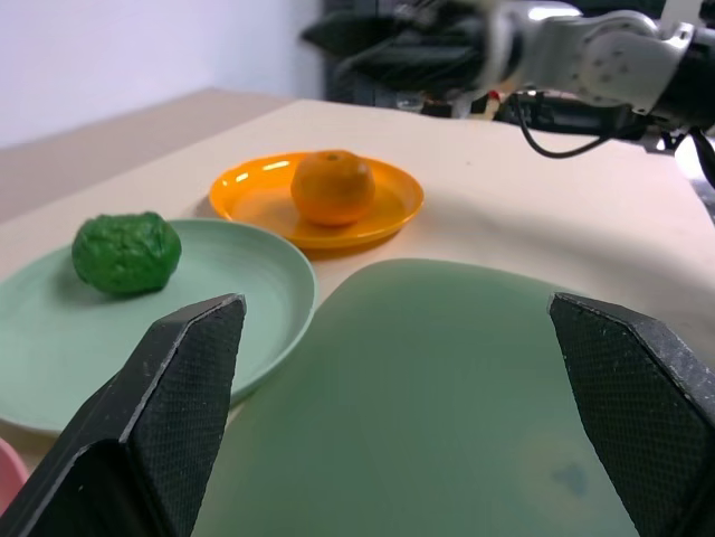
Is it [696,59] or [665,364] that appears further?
[696,59]

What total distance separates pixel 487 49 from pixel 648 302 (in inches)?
8.02

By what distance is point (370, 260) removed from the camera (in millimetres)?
348

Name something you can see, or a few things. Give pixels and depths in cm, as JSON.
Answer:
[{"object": "round orange", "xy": [332, 187], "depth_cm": 35.7}]

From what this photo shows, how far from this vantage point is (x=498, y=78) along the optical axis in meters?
0.294

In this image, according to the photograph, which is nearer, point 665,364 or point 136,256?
point 665,364

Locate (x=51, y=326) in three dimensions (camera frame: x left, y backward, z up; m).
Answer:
(0.190, -0.270, -0.034)

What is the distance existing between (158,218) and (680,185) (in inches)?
21.26

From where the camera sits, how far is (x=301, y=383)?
23.4 cm

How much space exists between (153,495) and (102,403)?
15 mm

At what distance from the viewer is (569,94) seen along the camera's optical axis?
0.315 m

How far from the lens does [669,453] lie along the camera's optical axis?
0.064 meters

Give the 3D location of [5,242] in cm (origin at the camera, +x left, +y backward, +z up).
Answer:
(29.4, -36.2, 2.4)

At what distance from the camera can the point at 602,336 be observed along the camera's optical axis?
0.081 metres

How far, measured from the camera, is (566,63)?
0.296 m

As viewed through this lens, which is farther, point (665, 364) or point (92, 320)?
point (92, 320)

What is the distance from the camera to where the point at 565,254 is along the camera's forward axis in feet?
1.169
